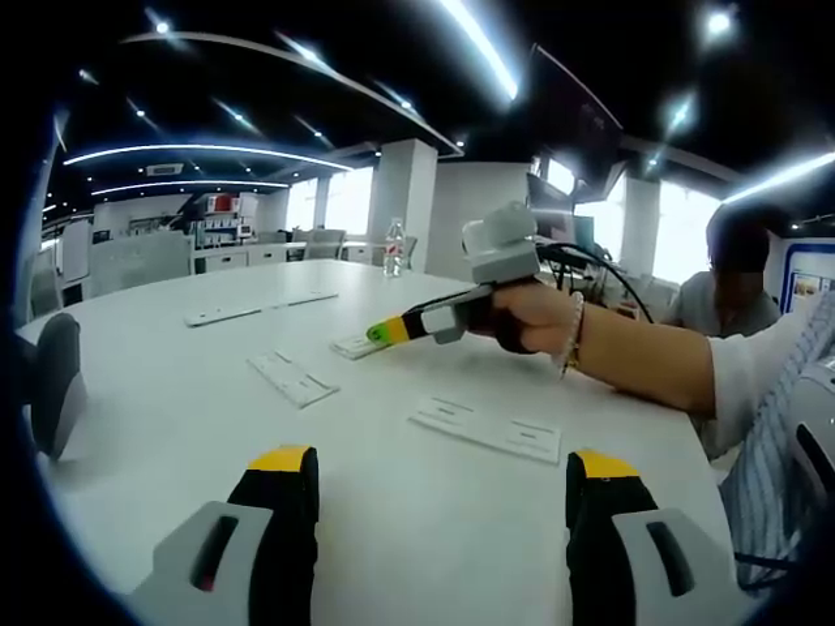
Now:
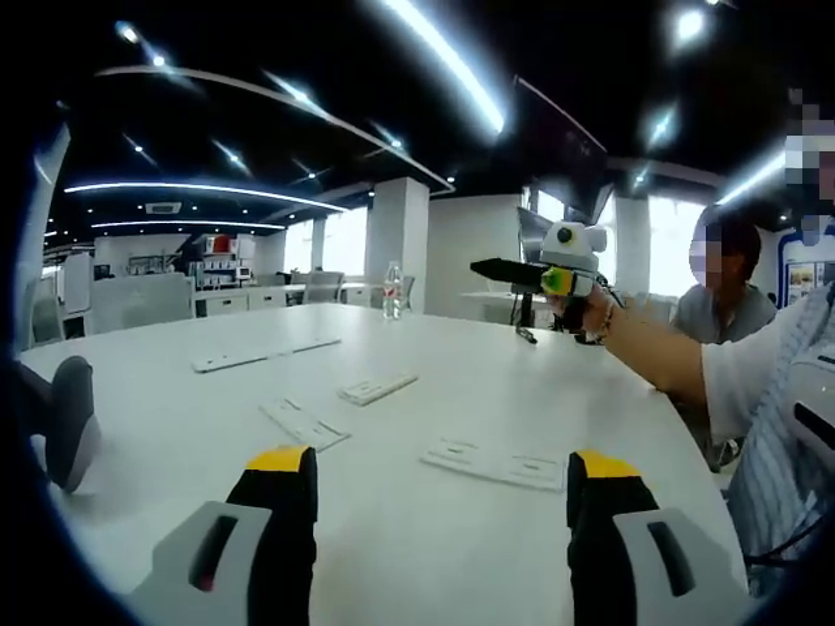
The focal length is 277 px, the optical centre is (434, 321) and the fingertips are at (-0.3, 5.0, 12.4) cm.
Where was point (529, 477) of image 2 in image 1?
[524, 446]
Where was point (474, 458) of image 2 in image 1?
[467, 421]
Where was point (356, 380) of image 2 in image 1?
[350, 333]
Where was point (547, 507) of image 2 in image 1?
[541, 480]
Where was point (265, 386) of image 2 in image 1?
[256, 339]
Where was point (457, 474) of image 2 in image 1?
[449, 436]
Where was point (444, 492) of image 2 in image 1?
[433, 455]
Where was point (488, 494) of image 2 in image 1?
[481, 460]
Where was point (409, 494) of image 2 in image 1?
[396, 456]
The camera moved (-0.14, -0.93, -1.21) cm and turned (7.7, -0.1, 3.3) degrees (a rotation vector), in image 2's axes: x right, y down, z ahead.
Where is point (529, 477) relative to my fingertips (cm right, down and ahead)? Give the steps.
Same point in image 1: (524, 446)
Lens distortion: too large to triangulate
Estimated depth ≈ 16.4 cm
Right of the camera ≈ 6.7 cm
Down from the camera ≈ 11.0 cm
From the fingertips = (right, down, depth) − fingertips = (6.7, 11.0, 16.4) − (-0.3, 5.0, 12.4) = (7.0, 6.0, 4.0) cm
Would closing now pinch that exact spot? no
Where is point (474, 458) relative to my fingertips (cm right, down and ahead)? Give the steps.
Same point in image 1: (467, 421)
Lens distortion: small
Without the rotation = (467, 421) rotated by (-7.7, 0.1, -3.3) degrees = (477, 463)
Parallax in y = 463 − 458 = 5 px, too small to triangulate
Estimated depth ≈ 19.1 cm
Right of the camera ≈ 3.0 cm
Down from the camera ≈ 10.4 cm
From the fingertips = (right, down, depth) − fingertips = (3.0, 10.4, 19.1) − (-0.3, 5.0, 12.4) = (3.3, 5.4, 6.7) cm
Would closing now pinch that exact spot? no
